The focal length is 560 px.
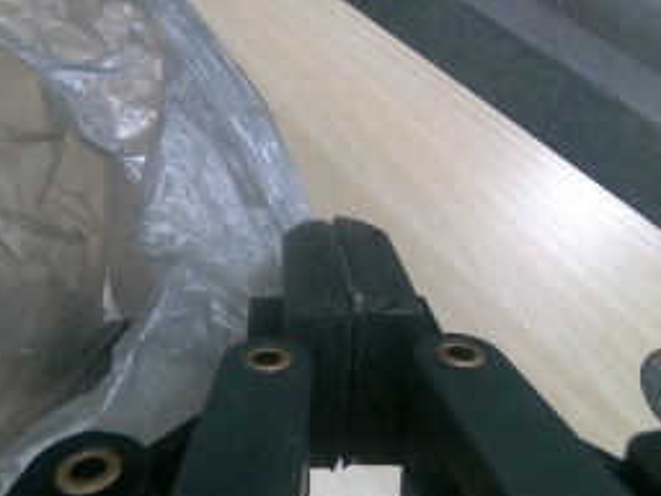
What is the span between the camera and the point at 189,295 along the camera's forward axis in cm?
11.5

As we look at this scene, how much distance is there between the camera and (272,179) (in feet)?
0.48

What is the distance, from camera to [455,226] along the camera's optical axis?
0.33 m

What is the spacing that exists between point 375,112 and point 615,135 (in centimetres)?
121.6

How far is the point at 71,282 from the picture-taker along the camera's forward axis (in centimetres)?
22.2

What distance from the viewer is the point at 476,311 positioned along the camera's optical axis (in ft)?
0.98

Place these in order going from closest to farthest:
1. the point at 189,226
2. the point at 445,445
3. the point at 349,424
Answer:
1. the point at 445,445
2. the point at 349,424
3. the point at 189,226

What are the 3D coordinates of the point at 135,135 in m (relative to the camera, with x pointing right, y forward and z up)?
(-0.056, 0.156, 0.032)

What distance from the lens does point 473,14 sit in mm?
1546

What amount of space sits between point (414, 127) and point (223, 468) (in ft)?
1.09

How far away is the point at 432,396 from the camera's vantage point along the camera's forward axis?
2.61 inches

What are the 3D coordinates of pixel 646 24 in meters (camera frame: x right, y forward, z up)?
(0.900, 1.661, 0.641)

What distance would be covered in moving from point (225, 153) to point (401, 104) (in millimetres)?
249

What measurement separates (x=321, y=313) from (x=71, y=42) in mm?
134

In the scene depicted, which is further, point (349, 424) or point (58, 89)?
point (58, 89)

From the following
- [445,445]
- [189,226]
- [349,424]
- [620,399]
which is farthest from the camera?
[620,399]

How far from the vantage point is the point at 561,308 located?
12.18 inches

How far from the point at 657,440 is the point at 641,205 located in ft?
4.52

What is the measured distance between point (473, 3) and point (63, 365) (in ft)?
5.29

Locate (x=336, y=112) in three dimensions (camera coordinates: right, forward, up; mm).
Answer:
(4, 360, 87)

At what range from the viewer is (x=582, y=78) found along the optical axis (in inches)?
58.10

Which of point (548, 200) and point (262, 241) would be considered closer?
point (262, 241)

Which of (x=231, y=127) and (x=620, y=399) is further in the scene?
(x=620, y=399)
